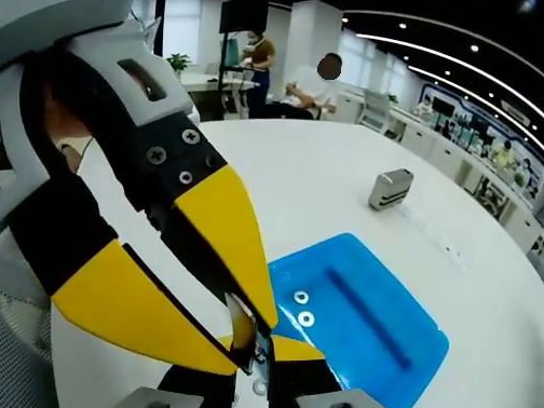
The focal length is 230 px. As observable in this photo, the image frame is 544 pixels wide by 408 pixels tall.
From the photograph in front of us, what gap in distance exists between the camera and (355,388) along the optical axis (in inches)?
5.78

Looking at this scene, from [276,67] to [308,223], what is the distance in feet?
12.539

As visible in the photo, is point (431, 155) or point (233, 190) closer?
point (233, 190)

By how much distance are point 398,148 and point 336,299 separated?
2.822 feet

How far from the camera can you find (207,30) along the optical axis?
2.951 m

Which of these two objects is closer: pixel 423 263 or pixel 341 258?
pixel 341 258

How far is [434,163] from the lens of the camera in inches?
73.81

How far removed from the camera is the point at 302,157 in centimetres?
53.4

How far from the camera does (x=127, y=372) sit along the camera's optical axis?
0.404 feet

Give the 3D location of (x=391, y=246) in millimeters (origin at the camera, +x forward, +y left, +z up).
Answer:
(321, -190, -63)

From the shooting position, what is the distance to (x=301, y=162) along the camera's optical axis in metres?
0.507

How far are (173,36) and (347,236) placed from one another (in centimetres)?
405.8

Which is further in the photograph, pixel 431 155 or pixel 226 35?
pixel 431 155

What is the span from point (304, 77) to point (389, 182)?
1.921m

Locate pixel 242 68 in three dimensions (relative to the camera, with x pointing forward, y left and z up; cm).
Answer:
(158.9, 20.9, 109.2)

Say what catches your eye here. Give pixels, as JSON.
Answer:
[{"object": "tweezers", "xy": [244, 337]}]

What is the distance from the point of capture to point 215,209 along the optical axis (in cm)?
5.7

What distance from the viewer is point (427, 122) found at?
132.51 inches
